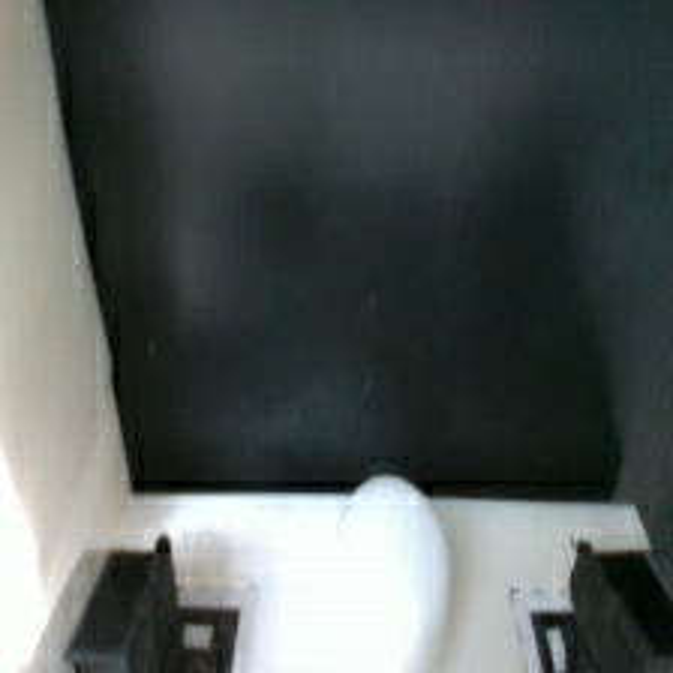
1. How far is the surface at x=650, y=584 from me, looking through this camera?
0.075 m
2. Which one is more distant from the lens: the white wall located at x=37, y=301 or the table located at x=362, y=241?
the table
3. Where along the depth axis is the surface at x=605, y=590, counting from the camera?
0.076 m
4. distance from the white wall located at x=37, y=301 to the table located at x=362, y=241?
0.052 m
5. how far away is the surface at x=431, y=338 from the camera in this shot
0.095 m
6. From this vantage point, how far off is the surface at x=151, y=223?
0.088 m
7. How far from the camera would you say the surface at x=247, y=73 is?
0.079 m
